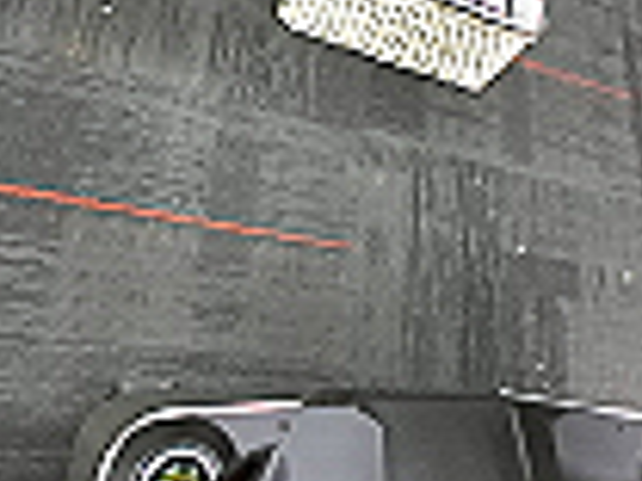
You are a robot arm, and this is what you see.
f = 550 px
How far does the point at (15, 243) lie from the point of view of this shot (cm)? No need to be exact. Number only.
69
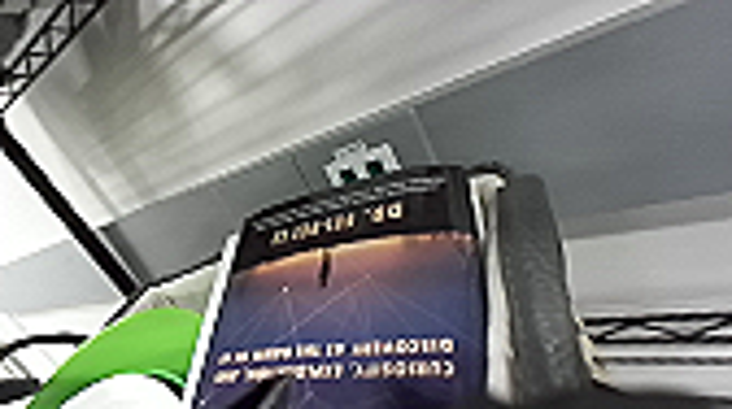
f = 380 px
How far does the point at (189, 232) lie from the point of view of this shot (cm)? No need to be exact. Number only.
50
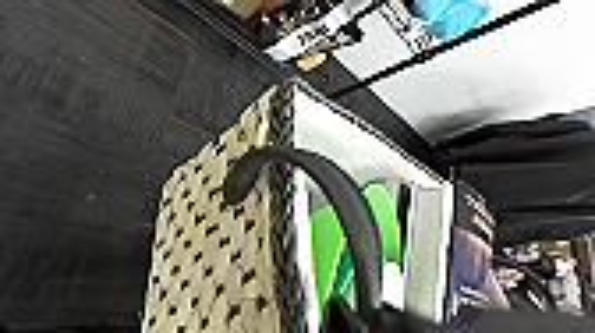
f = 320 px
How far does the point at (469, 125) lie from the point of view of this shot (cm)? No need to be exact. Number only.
190
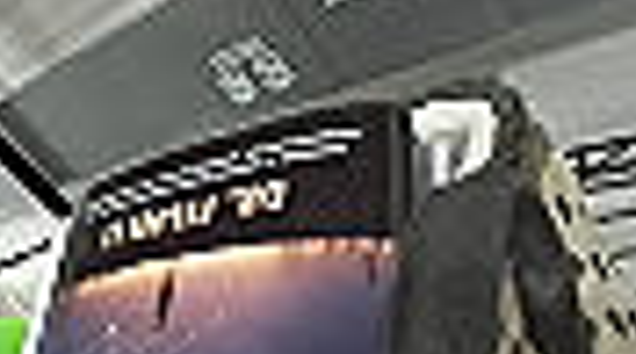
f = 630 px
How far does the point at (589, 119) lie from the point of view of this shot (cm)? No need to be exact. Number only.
48
